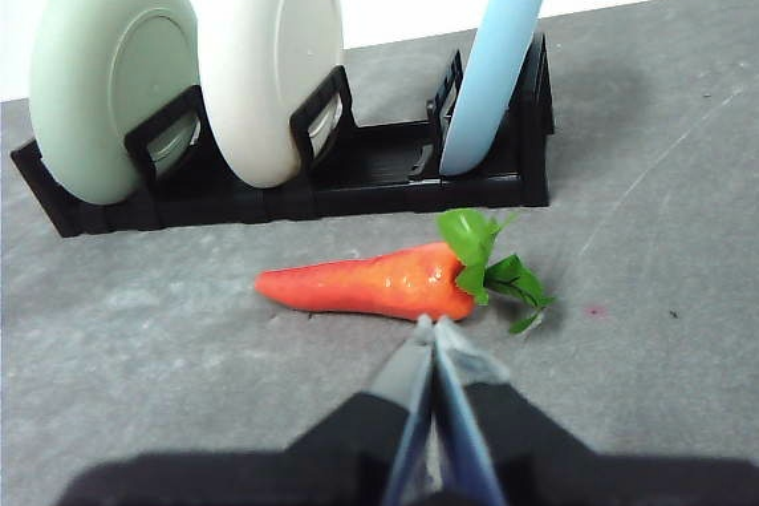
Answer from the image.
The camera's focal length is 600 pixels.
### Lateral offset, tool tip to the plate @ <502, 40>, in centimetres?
3.5 cm right

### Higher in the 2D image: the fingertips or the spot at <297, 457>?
the fingertips

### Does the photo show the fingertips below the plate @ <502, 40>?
yes

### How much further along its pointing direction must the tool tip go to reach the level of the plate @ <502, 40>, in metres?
about 0.205 m

